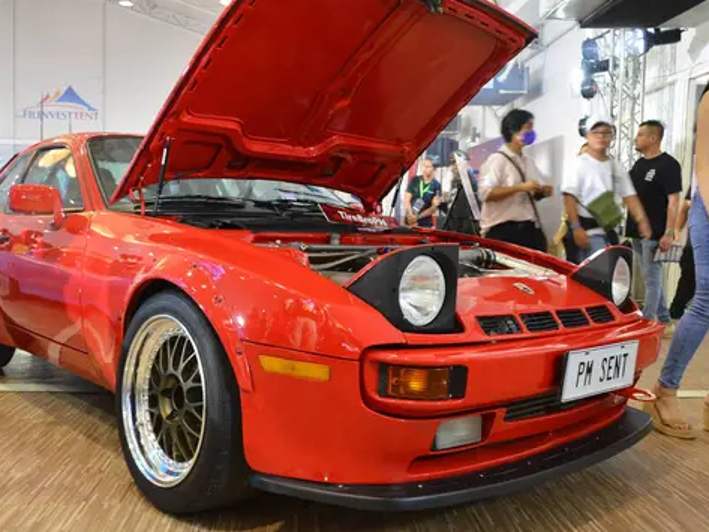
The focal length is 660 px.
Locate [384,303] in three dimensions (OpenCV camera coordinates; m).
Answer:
(0.07, 0.08, 1.45)

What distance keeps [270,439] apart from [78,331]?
3.38 ft

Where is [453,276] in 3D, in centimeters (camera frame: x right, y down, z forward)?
(23, 2, 152)

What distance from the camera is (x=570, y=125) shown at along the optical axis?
32.9 feet

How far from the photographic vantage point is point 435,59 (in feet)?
7.84

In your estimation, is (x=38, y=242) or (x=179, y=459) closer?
(x=179, y=459)

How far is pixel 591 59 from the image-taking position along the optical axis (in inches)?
299

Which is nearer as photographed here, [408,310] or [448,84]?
[408,310]

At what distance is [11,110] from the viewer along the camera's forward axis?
18.4 meters

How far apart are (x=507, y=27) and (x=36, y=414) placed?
232cm

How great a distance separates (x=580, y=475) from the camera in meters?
2.14

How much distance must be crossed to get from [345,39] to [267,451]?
1351mm

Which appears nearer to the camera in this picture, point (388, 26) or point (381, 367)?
point (381, 367)

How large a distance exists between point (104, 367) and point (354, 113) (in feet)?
4.20

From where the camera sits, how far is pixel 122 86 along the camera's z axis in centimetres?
1898

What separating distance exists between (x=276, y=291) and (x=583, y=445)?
2.98ft

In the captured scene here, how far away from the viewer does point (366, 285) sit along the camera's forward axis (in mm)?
1465

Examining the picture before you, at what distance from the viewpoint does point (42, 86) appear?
18.5 meters

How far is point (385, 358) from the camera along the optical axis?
1.38 meters

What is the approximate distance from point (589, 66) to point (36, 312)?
687 centimetres

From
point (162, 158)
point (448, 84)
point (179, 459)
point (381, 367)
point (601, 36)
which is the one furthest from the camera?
point (601, 36)

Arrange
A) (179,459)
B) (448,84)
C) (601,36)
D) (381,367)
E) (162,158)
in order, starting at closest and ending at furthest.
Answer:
(381,367)
(179,459)
(162,158)
(448,84)
(601,36)

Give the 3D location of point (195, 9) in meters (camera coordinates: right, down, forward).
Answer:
(-4.14, -6.67, 16.96)
